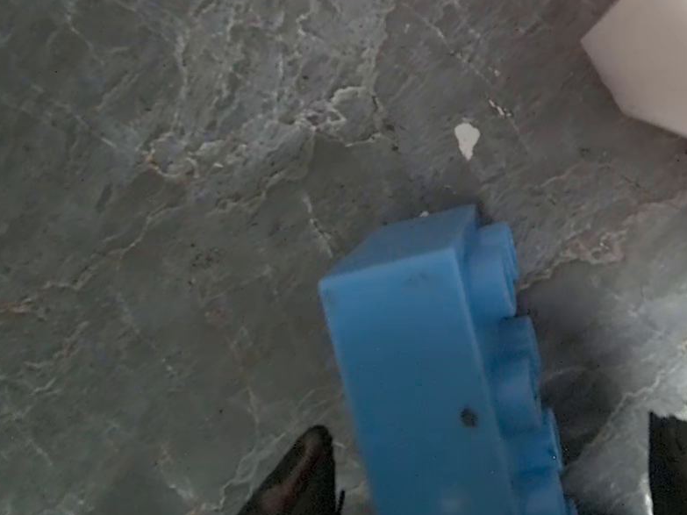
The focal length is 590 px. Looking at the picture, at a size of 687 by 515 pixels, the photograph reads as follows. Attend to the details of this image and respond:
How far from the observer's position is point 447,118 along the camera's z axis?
0.104 metres

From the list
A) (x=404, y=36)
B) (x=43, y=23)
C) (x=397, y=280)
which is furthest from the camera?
(x=43, y=23)

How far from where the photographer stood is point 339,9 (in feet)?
0.348

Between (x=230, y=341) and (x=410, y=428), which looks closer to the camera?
(x=410, y=428)

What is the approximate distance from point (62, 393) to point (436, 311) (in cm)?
9.1

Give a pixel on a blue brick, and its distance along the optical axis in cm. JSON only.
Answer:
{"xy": [413, 358], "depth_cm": 8.4}

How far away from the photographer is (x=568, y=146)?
0.323ft

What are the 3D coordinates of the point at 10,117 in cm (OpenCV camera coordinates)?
(-6.2, -2.7, 13.2)

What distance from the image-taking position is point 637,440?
0.108 m

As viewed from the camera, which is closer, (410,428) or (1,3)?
(410,428)

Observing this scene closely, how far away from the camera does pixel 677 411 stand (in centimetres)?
10.4

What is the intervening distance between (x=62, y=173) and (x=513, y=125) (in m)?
0.088

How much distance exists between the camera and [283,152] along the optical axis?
0.381 ft

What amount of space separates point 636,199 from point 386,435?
55mm

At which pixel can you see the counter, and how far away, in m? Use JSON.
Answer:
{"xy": [23, 38], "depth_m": 0.127}

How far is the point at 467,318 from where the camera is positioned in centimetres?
8.0

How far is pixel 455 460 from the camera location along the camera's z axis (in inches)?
3.36

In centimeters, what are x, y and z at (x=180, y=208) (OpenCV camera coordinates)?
(-2.9, -1.0, 12.5)

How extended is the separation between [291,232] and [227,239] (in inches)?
0.50
